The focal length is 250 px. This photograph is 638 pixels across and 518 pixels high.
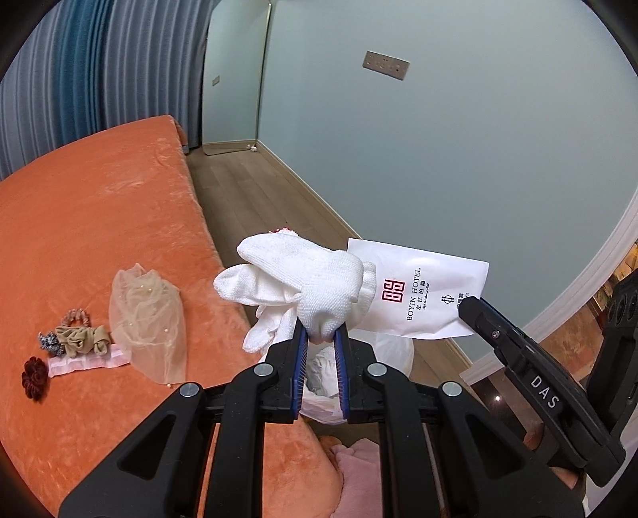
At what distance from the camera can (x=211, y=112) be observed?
1576mm

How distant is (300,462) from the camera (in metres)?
0.247

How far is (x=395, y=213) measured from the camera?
41.71 inches

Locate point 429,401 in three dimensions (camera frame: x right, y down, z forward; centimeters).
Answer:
(3.7, 4.7, 6.6)

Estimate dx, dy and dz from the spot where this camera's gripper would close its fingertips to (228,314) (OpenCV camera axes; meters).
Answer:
(-0.155, 0.059, 0.259)

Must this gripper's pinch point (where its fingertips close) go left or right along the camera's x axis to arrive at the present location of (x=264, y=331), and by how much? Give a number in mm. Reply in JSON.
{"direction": "left", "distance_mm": 29}

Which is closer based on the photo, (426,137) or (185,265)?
(185,265)

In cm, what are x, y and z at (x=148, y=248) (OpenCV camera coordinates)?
(-36.1, -2.3, 42.8)

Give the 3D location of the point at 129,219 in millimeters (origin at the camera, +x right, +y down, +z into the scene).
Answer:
(-467, -97, 466)

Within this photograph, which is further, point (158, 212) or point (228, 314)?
point (158, 212)

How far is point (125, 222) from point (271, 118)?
5.143 ft

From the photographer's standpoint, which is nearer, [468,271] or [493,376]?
[468,271]

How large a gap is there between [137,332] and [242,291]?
0.288 metres

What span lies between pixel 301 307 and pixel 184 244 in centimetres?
45.6

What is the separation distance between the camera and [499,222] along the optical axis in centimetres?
68.0

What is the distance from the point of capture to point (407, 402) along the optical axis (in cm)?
6.1

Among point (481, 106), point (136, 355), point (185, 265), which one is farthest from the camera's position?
point (481, 106)

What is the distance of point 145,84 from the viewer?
106.7cm

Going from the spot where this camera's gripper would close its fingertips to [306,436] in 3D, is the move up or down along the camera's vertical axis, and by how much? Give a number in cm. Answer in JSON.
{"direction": "down", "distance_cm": 21.8}

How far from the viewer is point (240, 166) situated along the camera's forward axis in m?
1.695

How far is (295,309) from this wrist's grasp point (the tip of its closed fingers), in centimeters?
2.2

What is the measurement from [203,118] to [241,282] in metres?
2.041

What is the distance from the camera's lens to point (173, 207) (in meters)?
0.530

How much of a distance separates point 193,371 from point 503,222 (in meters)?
0.942

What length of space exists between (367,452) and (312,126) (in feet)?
4.976

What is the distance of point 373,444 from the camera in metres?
0.399

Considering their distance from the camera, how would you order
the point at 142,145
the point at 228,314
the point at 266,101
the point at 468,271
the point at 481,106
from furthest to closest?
the point at 266,101 → the point at 142,145 → the point at 481,106 → the point at 228,314 → the point at 468,271
